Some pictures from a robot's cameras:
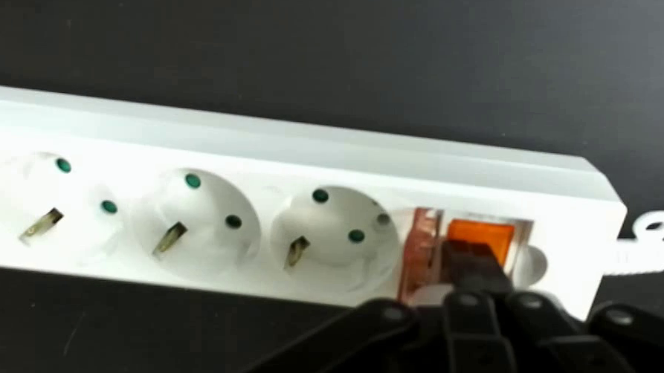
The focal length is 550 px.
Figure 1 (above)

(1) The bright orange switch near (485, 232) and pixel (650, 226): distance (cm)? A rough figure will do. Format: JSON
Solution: {"answer_cm": 8}
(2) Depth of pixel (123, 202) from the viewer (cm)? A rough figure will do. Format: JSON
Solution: {"answer_cm": 18}
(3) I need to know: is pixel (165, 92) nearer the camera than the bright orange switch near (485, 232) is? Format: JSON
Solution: {"answer": false}
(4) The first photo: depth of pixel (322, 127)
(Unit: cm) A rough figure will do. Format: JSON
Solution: {"answer_cm": 19}
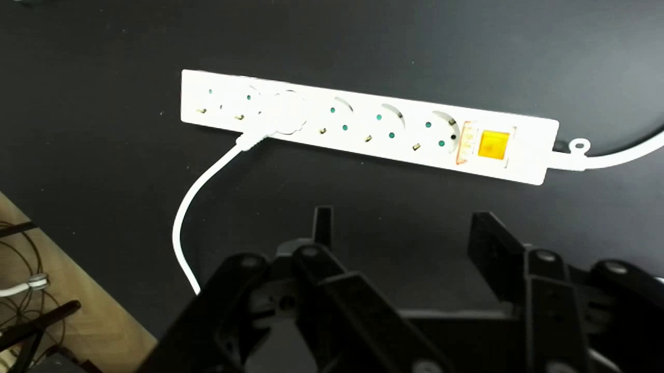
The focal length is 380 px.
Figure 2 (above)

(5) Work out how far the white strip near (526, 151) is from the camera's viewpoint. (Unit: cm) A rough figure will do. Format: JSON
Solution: {"answer_cm": 29}
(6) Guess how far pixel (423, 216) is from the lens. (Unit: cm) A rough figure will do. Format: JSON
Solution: {"answer_cm": 36}
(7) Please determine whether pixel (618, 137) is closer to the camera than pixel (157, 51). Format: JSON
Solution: {"answer": true}
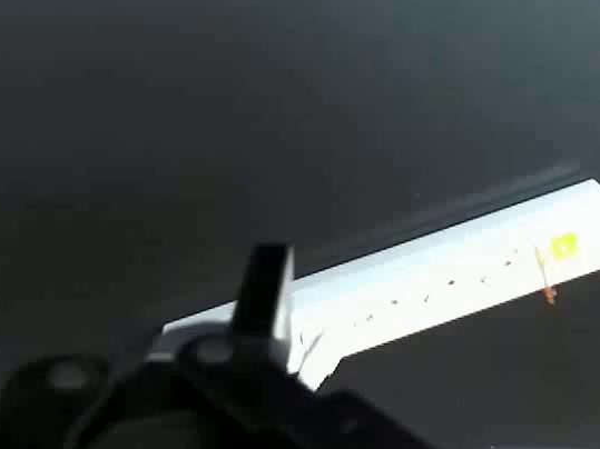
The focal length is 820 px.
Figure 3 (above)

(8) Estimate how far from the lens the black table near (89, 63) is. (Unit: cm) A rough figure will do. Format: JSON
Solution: {"answer_cm": 49}
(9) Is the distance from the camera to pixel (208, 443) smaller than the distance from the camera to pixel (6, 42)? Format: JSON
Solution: {"answer": true}
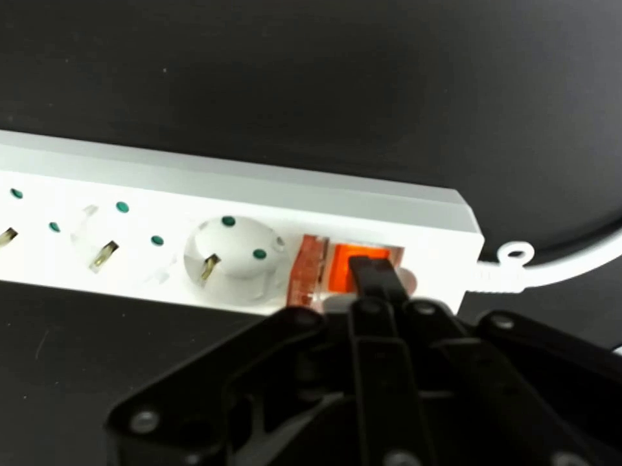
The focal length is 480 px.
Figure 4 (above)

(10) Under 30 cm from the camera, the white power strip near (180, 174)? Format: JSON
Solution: {"answer": true}
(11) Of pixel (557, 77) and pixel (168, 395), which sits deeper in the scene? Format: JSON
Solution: {"answer": "pixel (557, 77)"}
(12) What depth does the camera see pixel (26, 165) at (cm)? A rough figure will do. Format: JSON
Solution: {"answer_cm": 17}
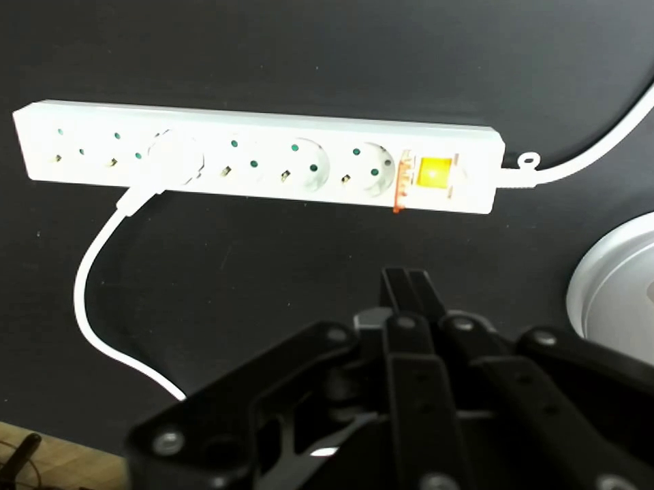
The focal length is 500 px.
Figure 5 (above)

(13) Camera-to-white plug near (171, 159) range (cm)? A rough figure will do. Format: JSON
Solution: {"answer_cm": 33}
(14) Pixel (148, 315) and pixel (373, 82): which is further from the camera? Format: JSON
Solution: {"answer": "pixel (148, 315)"}
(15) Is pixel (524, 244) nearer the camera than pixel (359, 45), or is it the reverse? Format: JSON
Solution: {"answer": "pixel (359, 45)"}
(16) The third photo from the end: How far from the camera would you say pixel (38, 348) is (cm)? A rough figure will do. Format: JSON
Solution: {"answer_cm": 59}
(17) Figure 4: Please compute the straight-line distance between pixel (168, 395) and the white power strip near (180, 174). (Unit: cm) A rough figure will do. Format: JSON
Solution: {"answer_cm": 11}
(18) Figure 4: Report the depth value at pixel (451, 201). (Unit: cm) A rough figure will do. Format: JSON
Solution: {"answer_cm": 19}
